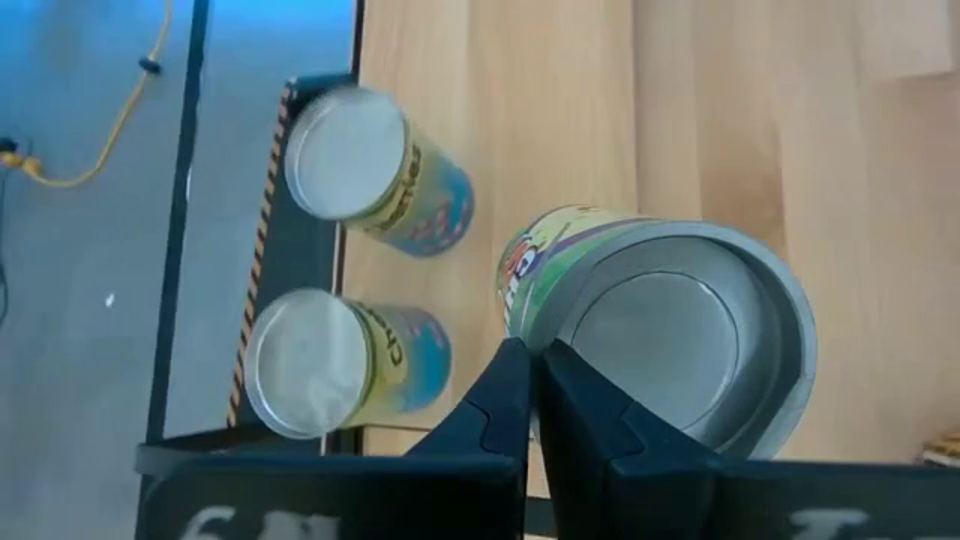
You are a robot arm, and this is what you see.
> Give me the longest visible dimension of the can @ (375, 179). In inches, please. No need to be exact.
4 in
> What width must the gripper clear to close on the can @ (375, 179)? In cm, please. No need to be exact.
6 cm
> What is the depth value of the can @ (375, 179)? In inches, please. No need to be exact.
9 in
